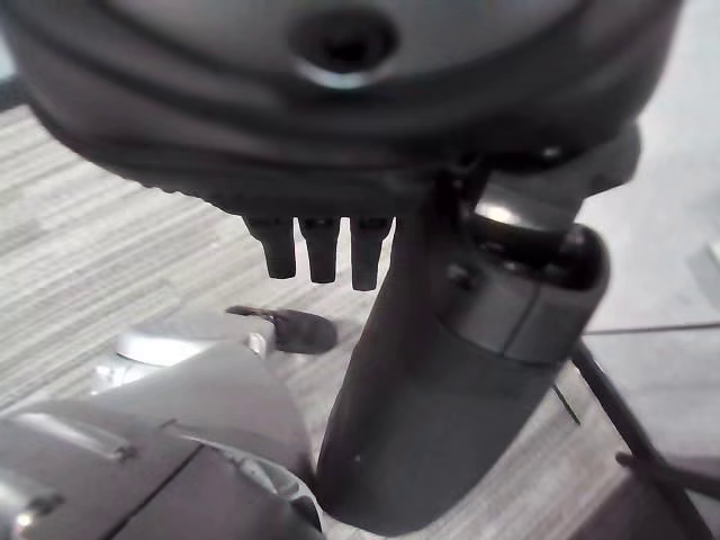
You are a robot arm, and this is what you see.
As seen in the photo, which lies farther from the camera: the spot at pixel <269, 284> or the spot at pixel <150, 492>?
The spot at pixel <269, 284>.
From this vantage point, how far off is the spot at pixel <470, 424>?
0.075 meters.
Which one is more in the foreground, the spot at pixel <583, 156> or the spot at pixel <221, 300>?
The spot at pixel <583, 156>.
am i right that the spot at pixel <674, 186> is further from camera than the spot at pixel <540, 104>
Yes.
